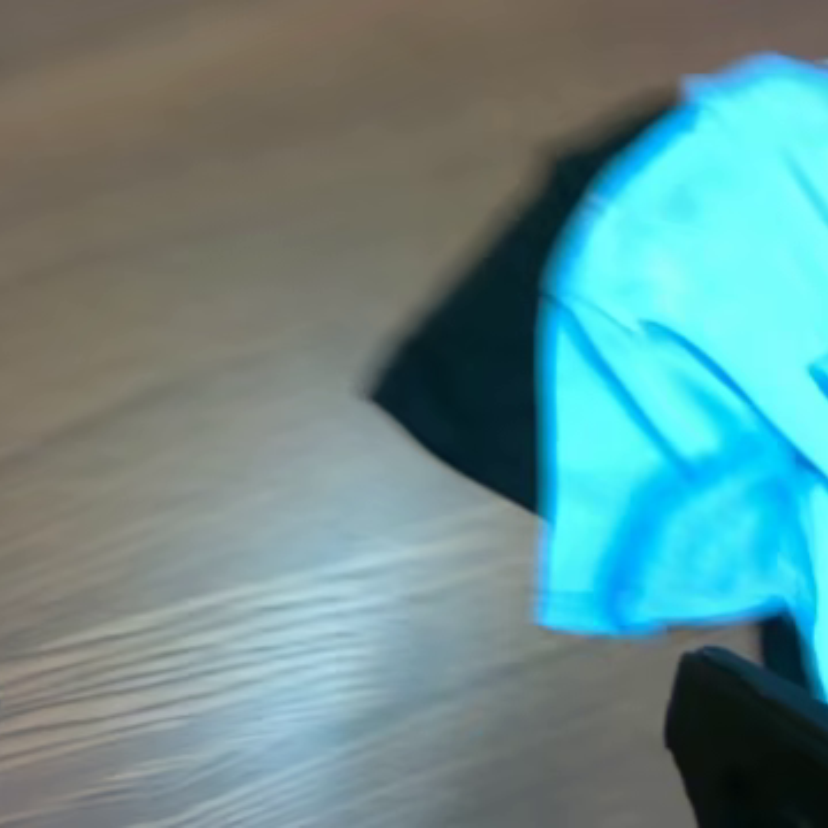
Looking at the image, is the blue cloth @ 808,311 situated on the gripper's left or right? right
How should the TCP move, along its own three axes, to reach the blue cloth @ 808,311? 24.3 cm to the right, 4.0 cm down and 29.5 cm forward
